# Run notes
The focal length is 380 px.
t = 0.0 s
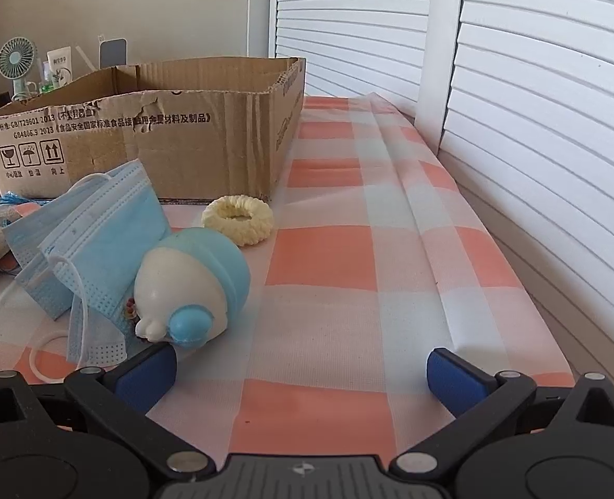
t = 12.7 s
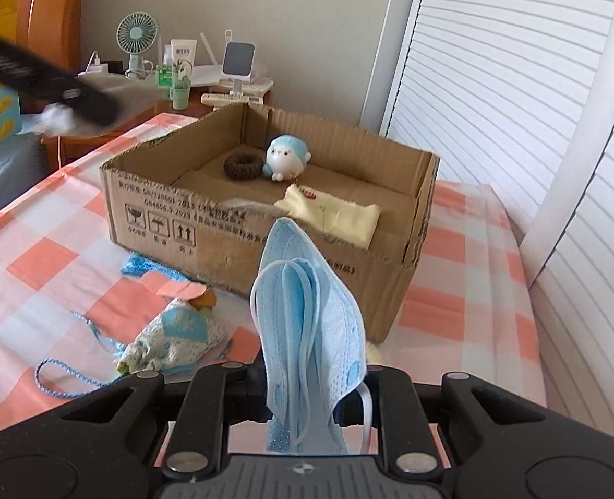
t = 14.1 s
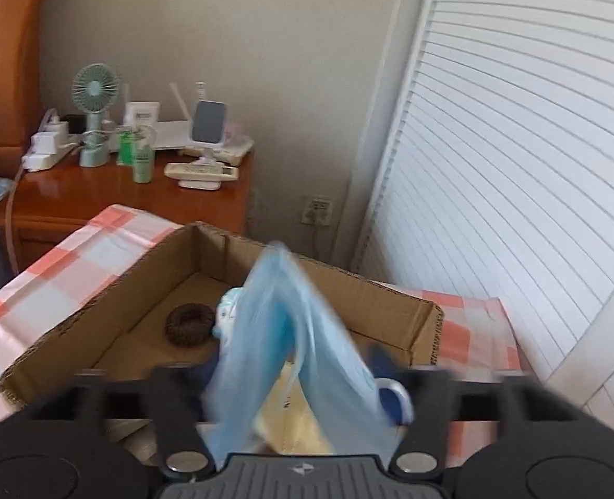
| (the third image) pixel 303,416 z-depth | 10.7 inches |
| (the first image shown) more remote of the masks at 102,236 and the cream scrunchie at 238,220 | the cream scrunchie |
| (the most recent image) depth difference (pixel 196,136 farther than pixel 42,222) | 5.6 inches |
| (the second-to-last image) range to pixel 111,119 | 6.4 inches |
